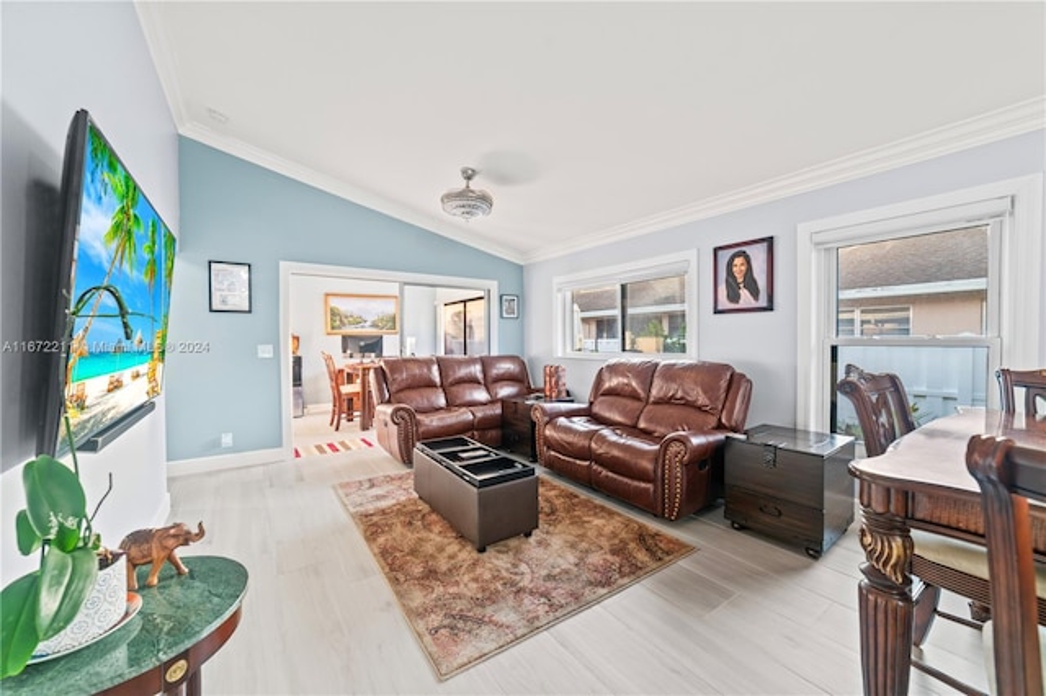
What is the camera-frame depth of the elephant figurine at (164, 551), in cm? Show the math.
Edges: (118, 549), (205, 529)
True size across the view ≈ 23.0 cm
Size in the image = sqrt((205 - 118)^2 + (549 - 529)^2) = 89 px
Focal length ≈ 420 px
Depth = focal length * true size / size in the image = 420 * 23.0 / 89 = 108.5 cm
